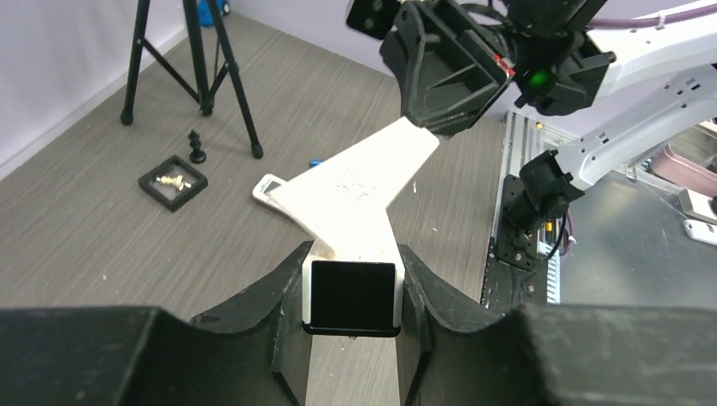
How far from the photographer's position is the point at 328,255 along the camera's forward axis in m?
0.112

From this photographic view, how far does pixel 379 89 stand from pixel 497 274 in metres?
0.459

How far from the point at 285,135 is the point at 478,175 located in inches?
14.96

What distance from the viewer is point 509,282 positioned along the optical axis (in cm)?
58.8

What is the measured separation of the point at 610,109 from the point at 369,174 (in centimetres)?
82.3

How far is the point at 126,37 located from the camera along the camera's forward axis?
654 mm

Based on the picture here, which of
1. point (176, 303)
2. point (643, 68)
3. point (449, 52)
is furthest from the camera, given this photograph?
point (176, 303)

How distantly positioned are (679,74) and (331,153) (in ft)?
1.648

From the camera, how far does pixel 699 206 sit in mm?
765

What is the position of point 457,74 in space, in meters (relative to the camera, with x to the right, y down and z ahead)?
(0.072, -0.093, 0.262)

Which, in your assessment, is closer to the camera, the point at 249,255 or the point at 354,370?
the point at 354,370

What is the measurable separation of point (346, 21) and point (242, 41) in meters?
0.561

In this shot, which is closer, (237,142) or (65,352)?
(65,352)

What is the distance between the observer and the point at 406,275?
0.106m

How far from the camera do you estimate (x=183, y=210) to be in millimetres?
542

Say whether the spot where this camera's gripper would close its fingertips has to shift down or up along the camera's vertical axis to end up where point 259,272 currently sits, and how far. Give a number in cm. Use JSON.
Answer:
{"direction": "down", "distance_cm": 7.8}

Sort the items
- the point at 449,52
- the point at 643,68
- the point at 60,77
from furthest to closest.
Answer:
the point at 60,77, the point at 643,68, the point at 449,52

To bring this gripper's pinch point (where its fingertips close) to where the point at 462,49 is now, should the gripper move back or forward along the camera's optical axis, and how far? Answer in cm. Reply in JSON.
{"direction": "forward", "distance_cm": 12.0}

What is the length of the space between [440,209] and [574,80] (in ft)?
1.100

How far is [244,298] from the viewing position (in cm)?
8.8

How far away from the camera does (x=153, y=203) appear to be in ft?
1.762

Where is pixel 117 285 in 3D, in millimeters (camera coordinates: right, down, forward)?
(-309, 104, 464)

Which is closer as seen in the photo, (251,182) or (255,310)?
(255,310)

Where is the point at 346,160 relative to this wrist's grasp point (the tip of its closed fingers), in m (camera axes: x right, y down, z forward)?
(-0.002, -0.037, 0.006)

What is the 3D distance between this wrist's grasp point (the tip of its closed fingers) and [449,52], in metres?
0.196

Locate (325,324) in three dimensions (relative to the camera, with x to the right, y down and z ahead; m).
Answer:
(-0.009, 0.035, 0.106)

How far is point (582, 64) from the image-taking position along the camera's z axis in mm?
337
